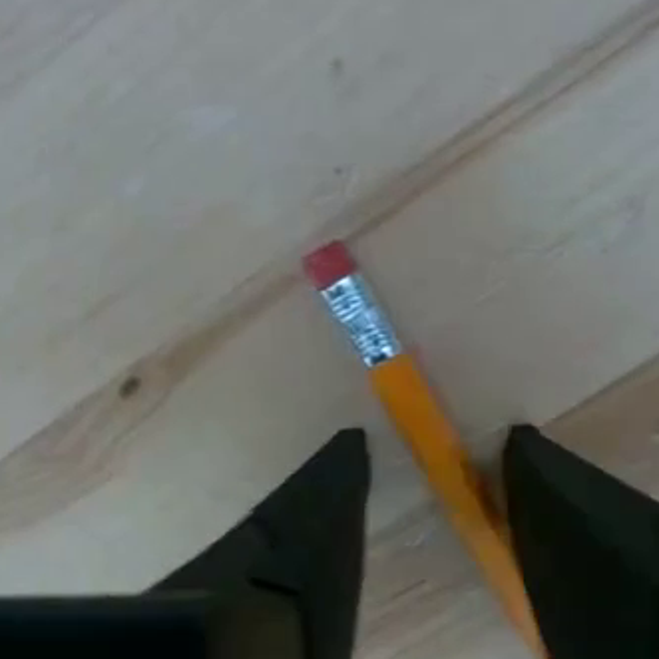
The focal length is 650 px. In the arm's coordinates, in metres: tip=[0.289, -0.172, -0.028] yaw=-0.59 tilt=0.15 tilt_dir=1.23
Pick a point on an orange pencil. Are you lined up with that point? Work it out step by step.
Orange pencil: pixel (405, 399)
Spot straight below the gripper: (429, 449)
Offset right in the picture ≈ -0.005 m
Offset up in the picture ≈ 0.015 m
Picture right, in the arm's axes = (cos(yaw), sin(yaw)) = (cos(-0.59), sin(-0.59)) = (0.831, -0.556)
Picture up, in the arm's axes = (-sin(yaw), cos(yaw)) = (0.556, 0.831)
Move = offset right × picture right + offset up × picture up = -0.005 × (0.831, -0.556) + 0.015 × (0.556, 0.831) = (0.004, 0.015) m
New position = tip + move = (0.289, -0.172) + (0.004, 0.015) = (0.293, -0.157) m
Length of the move = √(0.004² + 0.015²) = 0.016 m
Lined up (within 0.02 m)? 0.016 < 0.02, so yes
